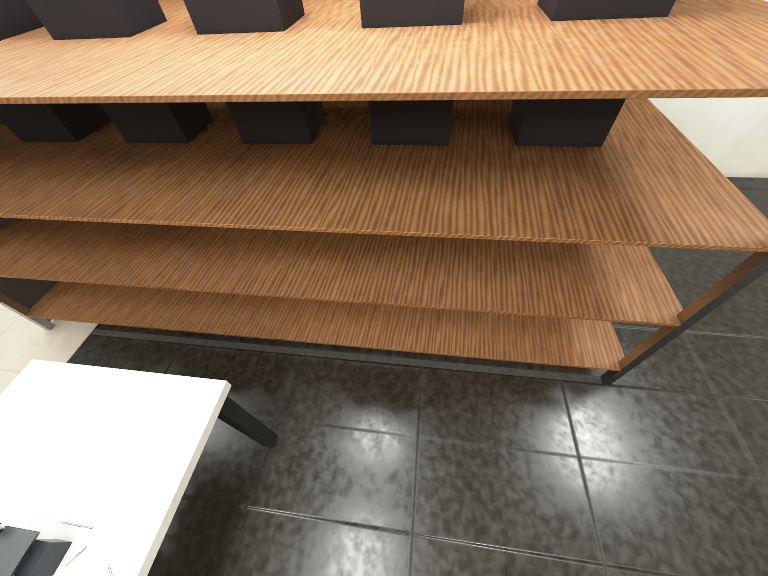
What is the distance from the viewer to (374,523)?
5.204 feet

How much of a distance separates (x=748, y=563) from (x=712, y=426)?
2.074ft

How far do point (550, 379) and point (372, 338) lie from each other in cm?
119.1

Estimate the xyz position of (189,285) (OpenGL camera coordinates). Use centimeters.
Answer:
(-108.9, 1.4, -171.9)

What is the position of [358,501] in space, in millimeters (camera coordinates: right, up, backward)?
(-137, -1146, -1648)

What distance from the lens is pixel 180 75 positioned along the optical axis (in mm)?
1000

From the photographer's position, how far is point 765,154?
3020mm

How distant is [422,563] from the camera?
4.857 feet

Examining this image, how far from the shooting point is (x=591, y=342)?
1.911 m

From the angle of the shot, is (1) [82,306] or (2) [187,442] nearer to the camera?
(2) [187,442]

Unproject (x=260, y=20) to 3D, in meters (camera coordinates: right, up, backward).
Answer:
(-0.512, 1.108, -1.272)

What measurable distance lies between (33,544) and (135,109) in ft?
6.182

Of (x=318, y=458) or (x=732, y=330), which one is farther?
(x=732, y=330)

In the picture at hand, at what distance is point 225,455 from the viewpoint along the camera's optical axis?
1825mm

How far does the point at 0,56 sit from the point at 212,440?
2.075 m

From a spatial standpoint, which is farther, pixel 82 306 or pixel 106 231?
pixel 82 306

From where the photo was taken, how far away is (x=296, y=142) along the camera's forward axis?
1.668 meters

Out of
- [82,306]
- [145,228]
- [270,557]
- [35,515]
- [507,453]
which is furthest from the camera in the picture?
[82,306]

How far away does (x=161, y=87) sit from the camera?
3.075ft

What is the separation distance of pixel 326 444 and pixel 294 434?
21.2 cm

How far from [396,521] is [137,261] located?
209.4 centimetres

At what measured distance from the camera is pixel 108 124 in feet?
6.513

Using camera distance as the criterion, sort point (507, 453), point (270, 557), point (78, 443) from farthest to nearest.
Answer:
point (507, 453), point (270, 557), point (78, 443)
